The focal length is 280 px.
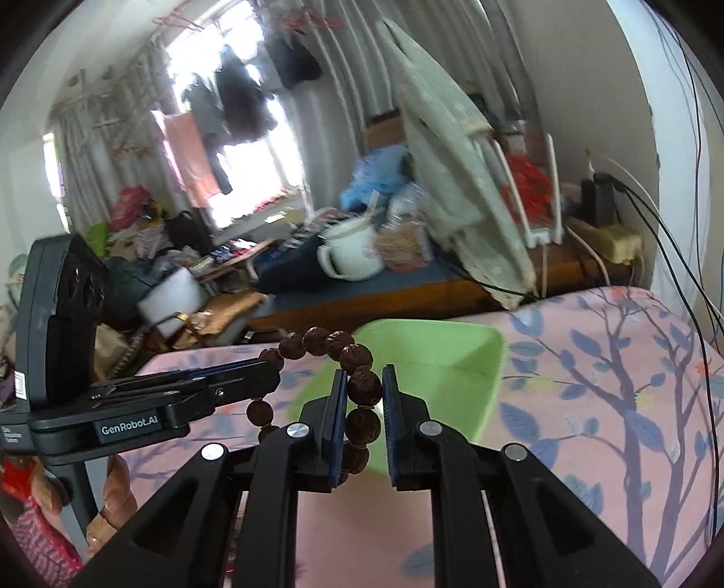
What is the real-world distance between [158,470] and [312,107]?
1.69 meters

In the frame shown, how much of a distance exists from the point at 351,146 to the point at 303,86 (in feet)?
1.66

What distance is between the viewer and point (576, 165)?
1.173 feet

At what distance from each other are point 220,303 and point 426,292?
1.66 meters

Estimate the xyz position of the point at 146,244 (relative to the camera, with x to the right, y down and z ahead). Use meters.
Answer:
(-1.865, -0.547, 1.793)

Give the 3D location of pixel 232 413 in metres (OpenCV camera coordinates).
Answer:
(-0.186, 0.148, 0.342)

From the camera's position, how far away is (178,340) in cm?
143.9

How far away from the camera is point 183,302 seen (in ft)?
5.10

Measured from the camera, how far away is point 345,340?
149 millimetres

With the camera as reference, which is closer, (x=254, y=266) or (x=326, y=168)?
(x=326, y=168)

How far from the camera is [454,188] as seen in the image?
0.32 metres

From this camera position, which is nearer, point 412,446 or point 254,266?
point 412,446

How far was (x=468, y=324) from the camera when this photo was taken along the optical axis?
267mm

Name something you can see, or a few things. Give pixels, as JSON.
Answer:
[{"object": "red patterned sleeve", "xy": [32, 543]}]

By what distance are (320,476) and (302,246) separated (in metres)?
0.45

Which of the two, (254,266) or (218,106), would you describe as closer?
(218,106)

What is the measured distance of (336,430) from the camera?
8.0cm

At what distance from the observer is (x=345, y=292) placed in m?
0.45
